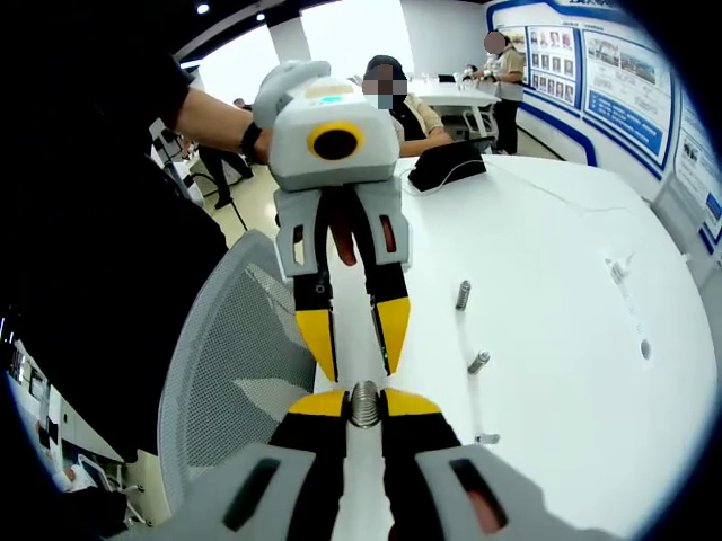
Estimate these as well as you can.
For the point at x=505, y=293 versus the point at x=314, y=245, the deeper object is the point at x=505, y=293.
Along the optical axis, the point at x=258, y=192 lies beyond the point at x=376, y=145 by 95.9 inches.
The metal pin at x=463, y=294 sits 11.8 inches from the camera.
